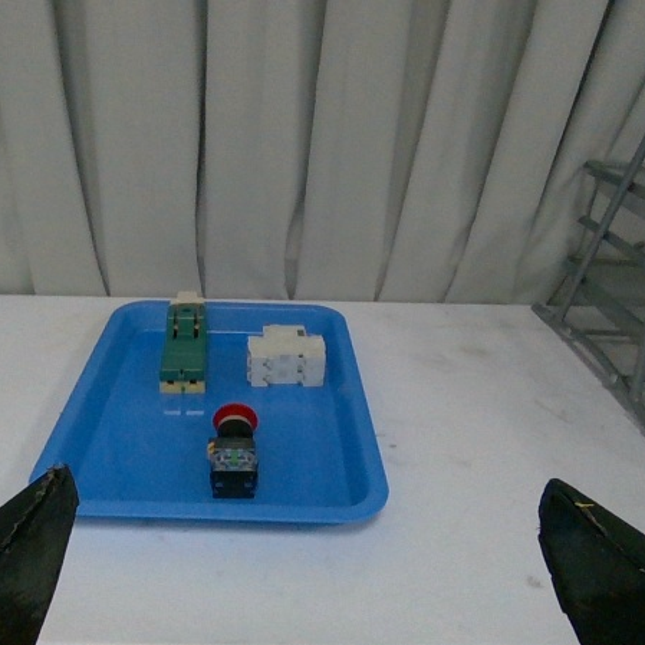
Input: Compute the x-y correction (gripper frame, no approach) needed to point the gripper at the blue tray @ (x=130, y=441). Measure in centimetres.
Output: left by 11.3; down by 25.8
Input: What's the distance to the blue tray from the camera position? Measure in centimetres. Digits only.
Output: 51.7
